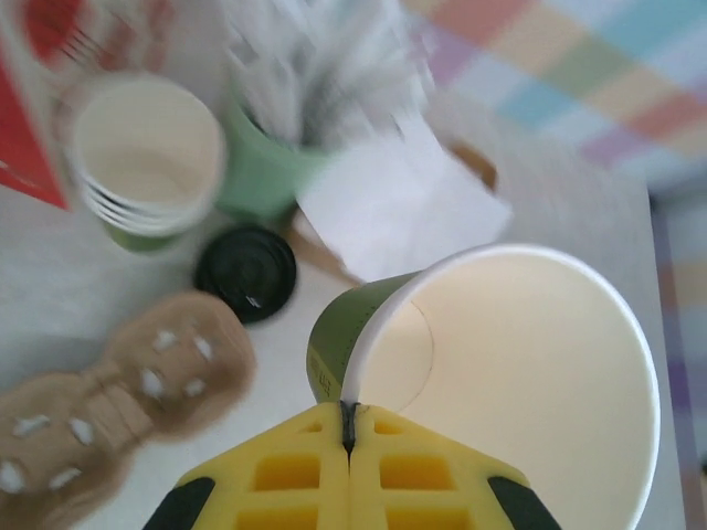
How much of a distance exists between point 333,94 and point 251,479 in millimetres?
302

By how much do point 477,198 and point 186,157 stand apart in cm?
35.3

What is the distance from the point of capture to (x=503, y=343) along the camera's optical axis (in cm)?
15.7

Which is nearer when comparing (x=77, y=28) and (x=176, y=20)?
(x=77, y=28)

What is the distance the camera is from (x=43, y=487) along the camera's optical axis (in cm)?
31.8

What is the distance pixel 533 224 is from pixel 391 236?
0.919 feet

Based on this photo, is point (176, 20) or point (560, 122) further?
point (560, 122)

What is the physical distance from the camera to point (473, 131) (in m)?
0.621

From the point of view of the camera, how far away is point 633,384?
0.117 metres

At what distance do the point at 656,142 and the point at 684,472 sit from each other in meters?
0.531

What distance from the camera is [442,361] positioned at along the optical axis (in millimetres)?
192

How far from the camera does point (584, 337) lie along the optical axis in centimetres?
12.6

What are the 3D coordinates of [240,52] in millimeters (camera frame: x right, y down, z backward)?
(-60, -120, -241)

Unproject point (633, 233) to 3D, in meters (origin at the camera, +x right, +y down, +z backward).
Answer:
(0.491, -0.056, -0.737)

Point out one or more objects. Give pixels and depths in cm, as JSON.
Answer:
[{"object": "takeout coffee cup", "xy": [519, 377], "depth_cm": 15.2}]

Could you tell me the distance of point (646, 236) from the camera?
2.473ft

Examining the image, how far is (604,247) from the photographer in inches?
27.27

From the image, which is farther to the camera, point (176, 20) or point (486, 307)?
point (176, 20)
